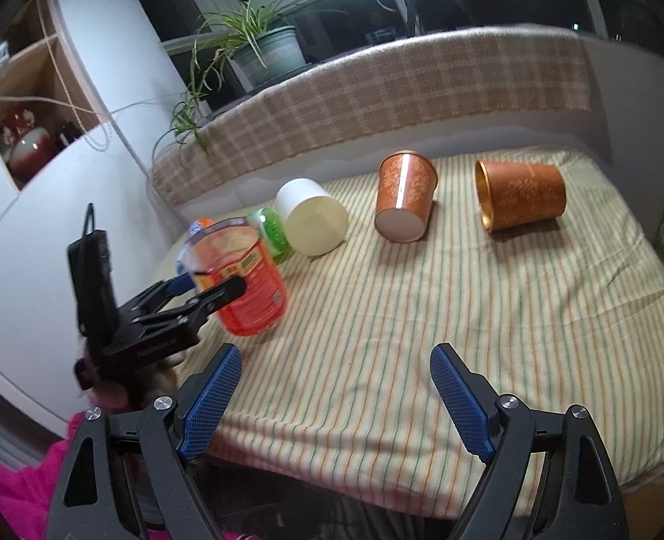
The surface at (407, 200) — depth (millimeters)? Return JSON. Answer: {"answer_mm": 249}
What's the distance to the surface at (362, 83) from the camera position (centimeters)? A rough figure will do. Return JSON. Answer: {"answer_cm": 33}
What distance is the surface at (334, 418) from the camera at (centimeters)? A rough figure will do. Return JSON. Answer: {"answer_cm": 18}
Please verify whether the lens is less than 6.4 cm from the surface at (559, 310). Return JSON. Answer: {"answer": false}
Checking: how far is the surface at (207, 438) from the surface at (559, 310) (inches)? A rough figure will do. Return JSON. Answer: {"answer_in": 9}
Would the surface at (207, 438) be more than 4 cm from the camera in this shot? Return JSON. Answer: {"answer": true}
